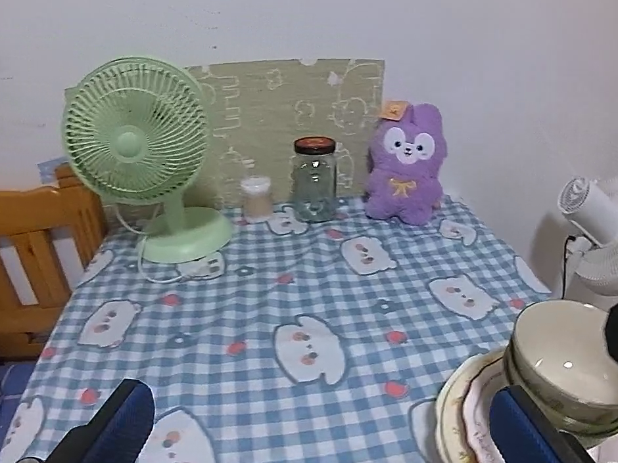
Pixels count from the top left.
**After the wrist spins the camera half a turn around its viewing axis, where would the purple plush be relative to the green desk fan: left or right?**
Left

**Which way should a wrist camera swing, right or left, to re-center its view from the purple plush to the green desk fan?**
Left

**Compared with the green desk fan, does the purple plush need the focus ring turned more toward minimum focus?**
No

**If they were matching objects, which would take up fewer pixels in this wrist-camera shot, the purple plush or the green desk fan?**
The purple plush

